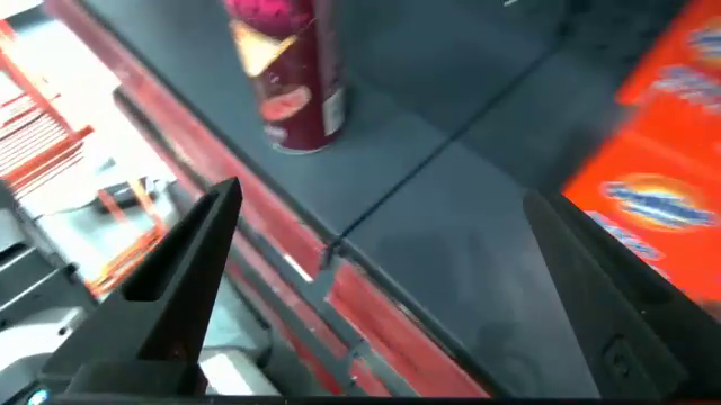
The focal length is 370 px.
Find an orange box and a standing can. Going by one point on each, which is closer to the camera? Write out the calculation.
Orange box: pixel (665, 191), depth ≈ 17.3 cm
Standing can: pixel (287, 73), depth ≈ 22.7 cm
Depths: 17.3 < 22.7
Answer: orange box
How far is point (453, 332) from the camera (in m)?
0.22
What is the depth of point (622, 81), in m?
0.32
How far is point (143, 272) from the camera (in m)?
0.08
